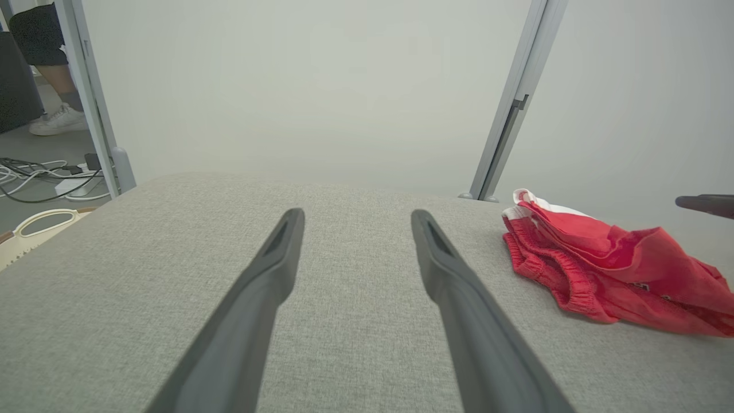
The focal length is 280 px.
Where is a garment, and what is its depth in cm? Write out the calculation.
Pixel: (601, 258)
Opposite edges: (604, 323), (630, 231)
Size in pixels = √((630 − 604)² + (323 − 231)²) = 96 px
Actual size ≈ 8.2 cm
Depth = focal length × actual size / size in pixels = 280 × 8.2 / 96 = 23.9 cm
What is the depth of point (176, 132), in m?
0.740
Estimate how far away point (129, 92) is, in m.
0.699
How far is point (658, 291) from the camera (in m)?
0.220
